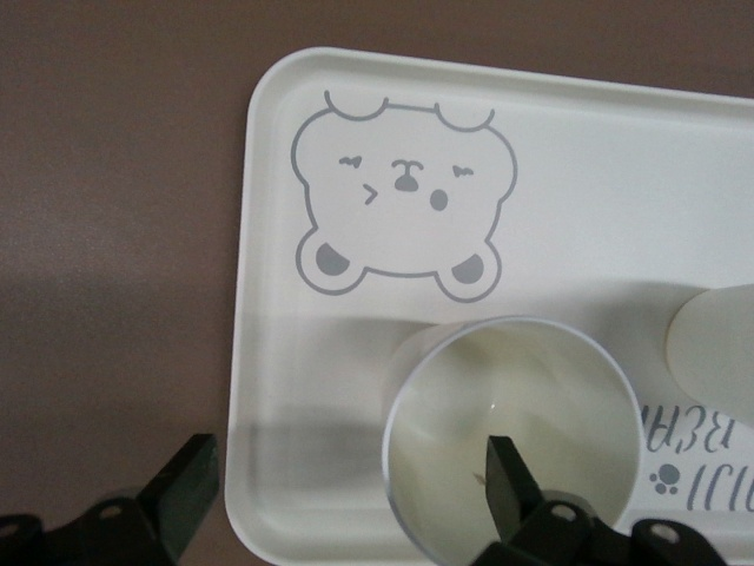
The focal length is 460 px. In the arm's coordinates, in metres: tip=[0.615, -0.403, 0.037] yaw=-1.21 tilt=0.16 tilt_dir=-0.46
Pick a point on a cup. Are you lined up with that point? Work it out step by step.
Cup: pixel (710, 333)
Where the gripper would land: (347, 429)
Gap right in the picture ≈ 0.155 m
Gap up in the picture ≈ 0.041 m
Picture right, in the arm's axes = (cos(yaw), sin(yaw)) = (cos(-1.21), sin(-1.21)) = (0.353, -0.936)
Picture up, in the arm's axes = (-sin(yaw), cos(yaw)) = (0.936, 0.353)
Move = gap right · picture right + gap up · picture up = 0.155 · (0.353, -0.936) + 0.041 · (0.936, 0.353) = (0.093, -0.131) m
Target = tip + move = (0.615, -0.403) + (0.093, -0.131) = (0.708, -0.534) m
Length of the move = √(0.093² + (-0.131)²) = 0.161 m
Lined up (within 0.02 m)? 0.161 ≥ 0.02, so no
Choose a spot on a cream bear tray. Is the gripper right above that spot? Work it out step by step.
Cream bear tray: pixel (420, 193)
Where the gripper would land: (347, 429)
Gap right in the picture ≈ 0.035 m
Gap up in the picture ≈ 0.106 m
Picture right, in the arm's axes = (cos(yaw), sin(yaw)) = (cos(-1.21), sin(-1.21)) = (0.353, -0.936)
Picture up, in the arm's axes = (-sin(yaw), cos(yaw)) = (0.936, 0.353)
Move = gap right · picture right + gap up · picture up = 0.035 · (0.353, -0.936) + 0.106 · (0.936, 0.353) = (0.112, 0.005) m
Target = tip + move = (0.615, -0.403) + (0.112, 0.005) = (0.727, -0.398) m
Length of the move = √(0.112² + 0.005²) = 0.112 m
Lined up (within 0.02 m)? 0.112 ≥ 0.02, so no
